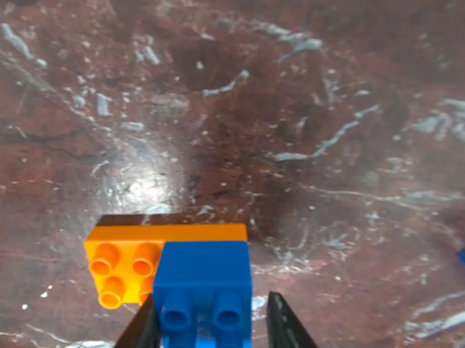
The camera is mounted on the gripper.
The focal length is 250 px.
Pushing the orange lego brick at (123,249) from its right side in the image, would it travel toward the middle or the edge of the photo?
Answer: the edge
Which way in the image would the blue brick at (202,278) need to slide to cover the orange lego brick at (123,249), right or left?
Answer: left
